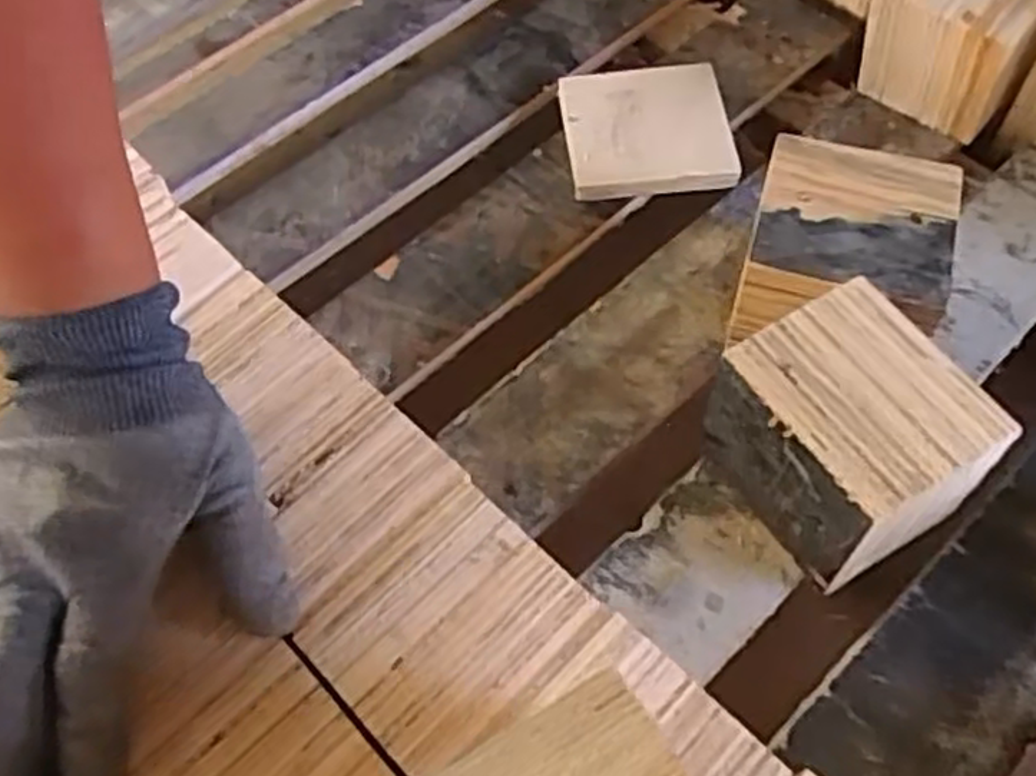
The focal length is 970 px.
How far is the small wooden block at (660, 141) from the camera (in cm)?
60.0
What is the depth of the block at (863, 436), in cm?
42.9
